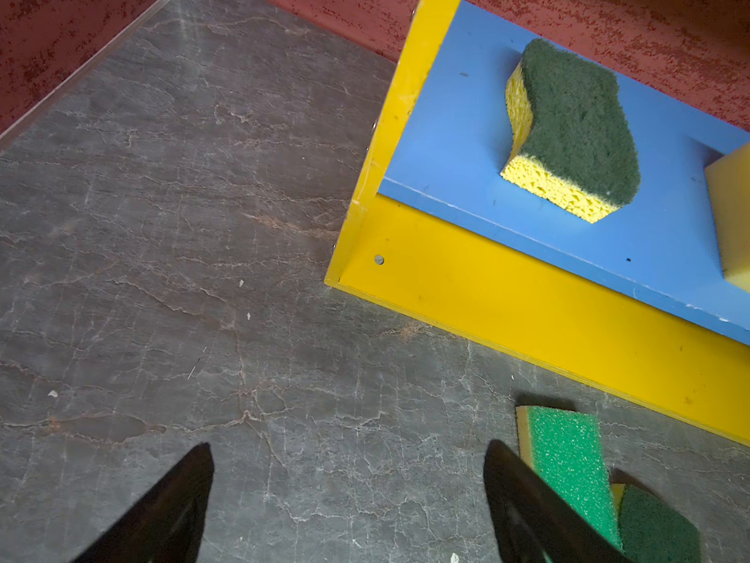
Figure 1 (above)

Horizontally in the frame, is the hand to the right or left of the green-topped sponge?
left
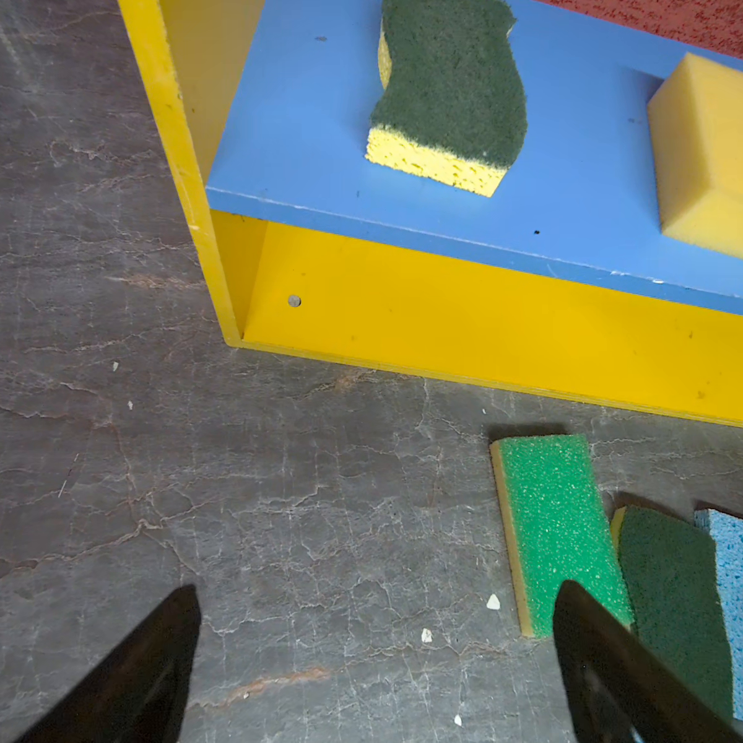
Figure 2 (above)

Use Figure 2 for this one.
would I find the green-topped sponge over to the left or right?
right
